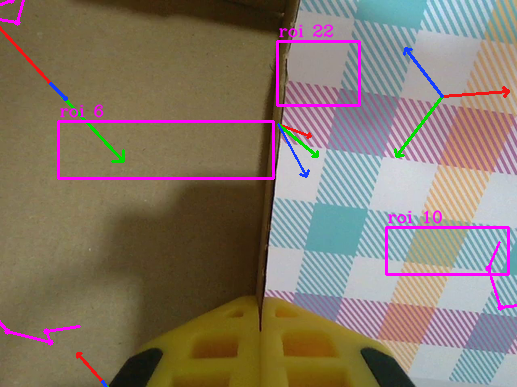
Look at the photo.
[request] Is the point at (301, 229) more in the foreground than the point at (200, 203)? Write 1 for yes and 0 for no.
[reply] 0
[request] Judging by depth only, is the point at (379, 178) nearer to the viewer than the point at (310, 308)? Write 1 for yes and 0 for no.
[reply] 1
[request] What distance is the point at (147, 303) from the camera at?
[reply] About 13.0 centimeters.
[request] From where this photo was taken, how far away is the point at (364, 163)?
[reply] About 48.7 centimeters.
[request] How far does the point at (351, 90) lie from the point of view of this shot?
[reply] About 44.9 centimeters.
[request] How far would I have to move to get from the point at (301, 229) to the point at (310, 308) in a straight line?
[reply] About 16.5 centimeters.
